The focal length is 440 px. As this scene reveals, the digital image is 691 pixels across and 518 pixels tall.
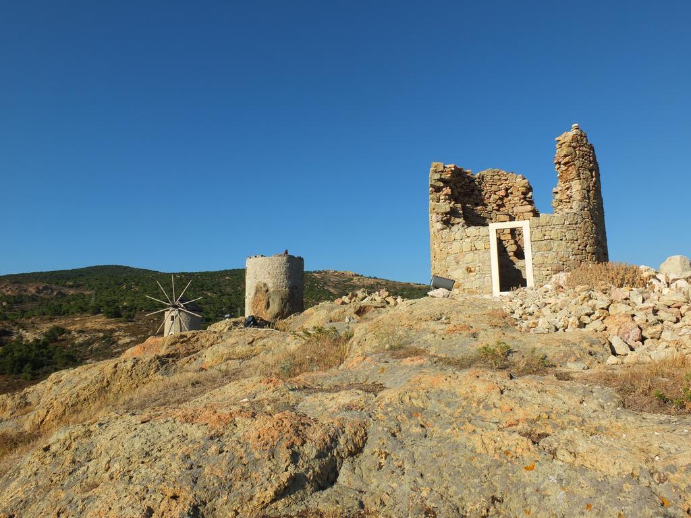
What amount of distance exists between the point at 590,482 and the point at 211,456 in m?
3.17

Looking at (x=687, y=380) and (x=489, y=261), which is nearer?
(x=687, y=380)

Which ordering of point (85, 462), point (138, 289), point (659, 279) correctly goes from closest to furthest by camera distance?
point (85, 462) → point (659, 279) → point (138, 289)

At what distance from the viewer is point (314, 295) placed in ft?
145

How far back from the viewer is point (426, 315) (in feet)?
30.7

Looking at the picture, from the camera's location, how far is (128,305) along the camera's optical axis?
119 feet

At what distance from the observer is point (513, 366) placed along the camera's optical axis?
6242mm

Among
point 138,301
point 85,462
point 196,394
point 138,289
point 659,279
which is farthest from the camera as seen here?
point 138,289

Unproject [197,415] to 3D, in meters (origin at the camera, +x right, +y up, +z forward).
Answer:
(-1.66, -1.75, 4.94)

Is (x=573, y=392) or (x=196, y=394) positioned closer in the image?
(x=573, y=392)

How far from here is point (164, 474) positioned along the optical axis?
3.84 meters

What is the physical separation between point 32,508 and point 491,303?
864 cm

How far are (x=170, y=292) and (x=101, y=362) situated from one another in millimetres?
34404

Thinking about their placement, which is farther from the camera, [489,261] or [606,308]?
[489,261]

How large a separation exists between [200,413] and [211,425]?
491 millimetres

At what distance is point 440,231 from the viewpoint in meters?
13.4

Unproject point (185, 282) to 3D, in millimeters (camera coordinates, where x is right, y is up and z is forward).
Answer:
(-17539, -2559, 48594)

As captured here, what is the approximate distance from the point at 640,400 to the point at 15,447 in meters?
9.55

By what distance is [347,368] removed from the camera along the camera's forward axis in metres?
7.32

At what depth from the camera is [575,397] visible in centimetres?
471

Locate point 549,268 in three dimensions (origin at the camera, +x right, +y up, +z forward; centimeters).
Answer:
(539, -24, 1168)

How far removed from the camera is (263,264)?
16.1m

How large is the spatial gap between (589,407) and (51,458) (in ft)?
19.0
